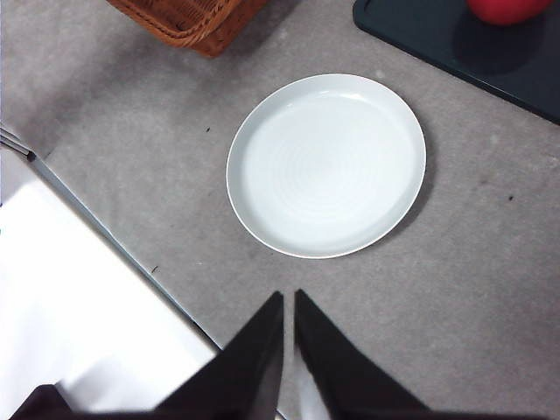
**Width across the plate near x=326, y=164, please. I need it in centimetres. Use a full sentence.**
The width of the plate near x=326, y=164 is 18.4 centimetres.

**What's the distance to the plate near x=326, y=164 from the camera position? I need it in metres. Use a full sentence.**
The plate near x=326, y=164 lies at roughly 0.375 metres from the camera.

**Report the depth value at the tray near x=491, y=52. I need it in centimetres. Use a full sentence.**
Measured from the camera, the tray near x=491, y=52 is 36.4 centimetres away.

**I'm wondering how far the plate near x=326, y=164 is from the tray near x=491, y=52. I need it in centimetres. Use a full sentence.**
The vector from the tray near x=491, y=52 to the plate near x=326, y=164 has a length of 18.1 centimetres.

